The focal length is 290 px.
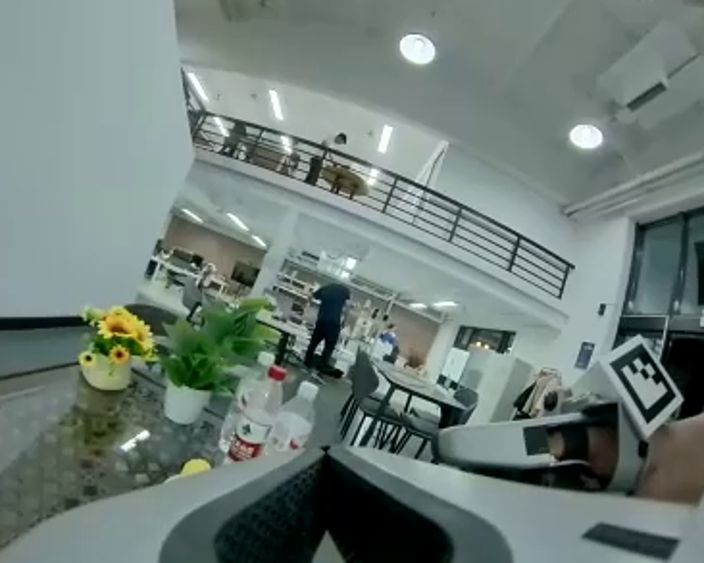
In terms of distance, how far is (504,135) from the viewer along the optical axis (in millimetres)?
4698

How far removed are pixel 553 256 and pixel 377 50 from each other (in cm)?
478.4

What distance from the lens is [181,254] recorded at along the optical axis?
192.35 inches

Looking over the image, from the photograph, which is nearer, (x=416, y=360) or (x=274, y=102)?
(x=416, y=360)

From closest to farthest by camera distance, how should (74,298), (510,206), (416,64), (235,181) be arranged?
(74,298), (416,64), (235,181), (510,206)

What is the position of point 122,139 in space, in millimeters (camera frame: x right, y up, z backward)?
(-1804, 1202, -1822)

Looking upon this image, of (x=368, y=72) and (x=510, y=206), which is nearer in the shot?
(x=368, y=72)

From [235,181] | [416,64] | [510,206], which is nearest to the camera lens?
[416,64]

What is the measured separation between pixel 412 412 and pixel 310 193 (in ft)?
12.38

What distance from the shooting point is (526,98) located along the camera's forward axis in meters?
3.95

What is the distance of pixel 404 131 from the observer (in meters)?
5.27

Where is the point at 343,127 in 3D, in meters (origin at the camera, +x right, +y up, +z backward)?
(-0.124, 3.034, -5.435)

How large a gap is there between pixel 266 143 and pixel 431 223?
3.40m

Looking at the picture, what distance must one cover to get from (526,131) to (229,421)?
5886 millimetres

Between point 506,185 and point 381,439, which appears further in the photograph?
point 506,185

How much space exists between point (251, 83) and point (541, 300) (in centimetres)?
677.6

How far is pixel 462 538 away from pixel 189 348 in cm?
57.8

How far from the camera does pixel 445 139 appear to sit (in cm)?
518.9

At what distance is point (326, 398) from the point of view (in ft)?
11.44

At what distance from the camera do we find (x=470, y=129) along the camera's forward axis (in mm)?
4856

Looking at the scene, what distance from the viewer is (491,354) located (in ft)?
18.14

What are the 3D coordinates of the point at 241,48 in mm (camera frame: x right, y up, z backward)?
(-1839, 4213, -4259)

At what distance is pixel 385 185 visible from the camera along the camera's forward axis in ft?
17.25
